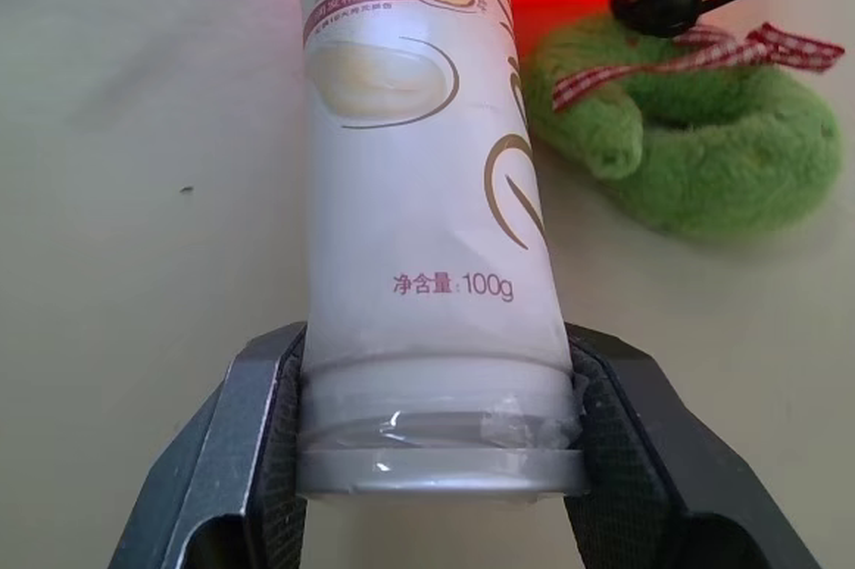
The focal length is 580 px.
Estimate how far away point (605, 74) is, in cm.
14.2
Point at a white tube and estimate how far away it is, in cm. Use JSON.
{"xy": [437, 390], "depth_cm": 7.1}
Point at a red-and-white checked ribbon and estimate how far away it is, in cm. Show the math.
Position in the image: (768, 44)
Endpoints: (562, 78), (813, 40)
Span in the image = √((813 - 562)² + (78 - 40)²) = 254 px
Real span ≈ 6.2 cm
Depth = focal length · real span / span in the image = 580 · 6.2 / 254 = 14.2 cm
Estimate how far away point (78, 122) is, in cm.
18.3
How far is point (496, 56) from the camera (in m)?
0.105
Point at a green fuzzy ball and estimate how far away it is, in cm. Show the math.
Position in the image: (726, 150)
Endpoints: (649, 225), (695, 72)
Span in the image = √((695 - 649)² + (225 - 72)²) = 160 px
Real span ≈ 3.9 cm
Depth = focal length · real span / span in the image = 580 · 3.9 / 160 = 14.1 cm
